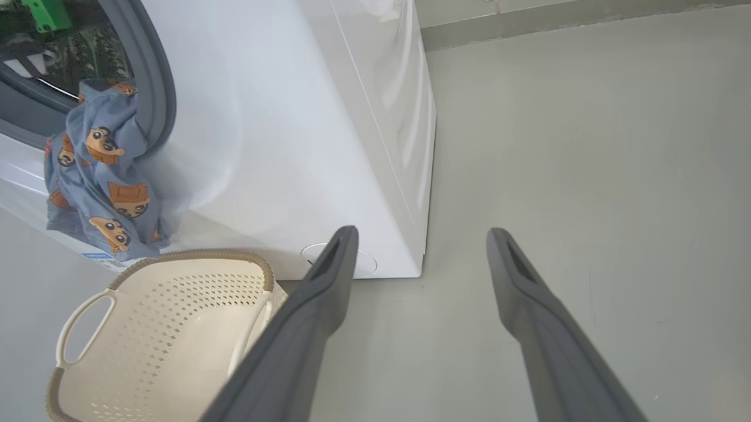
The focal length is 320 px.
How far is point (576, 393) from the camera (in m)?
0.055
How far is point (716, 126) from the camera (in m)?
0.528
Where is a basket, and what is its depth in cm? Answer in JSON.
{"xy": [189, 298], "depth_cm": 51.9}
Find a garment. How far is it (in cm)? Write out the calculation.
Location: (104, 209)
Edge pixels: (79, 105), (114, 257)
Size in pixels = √((114 − 79)² + (257 − 105)²) = 156 px
Real size ≈ 15.6 cm
Depth = focal length × real size ÷ size in pixels = 320 × 15.6 ÷ 156 = 32.0 cm
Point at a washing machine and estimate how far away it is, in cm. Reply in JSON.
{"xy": [272, 59], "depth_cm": 22.2}
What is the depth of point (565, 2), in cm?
79.8
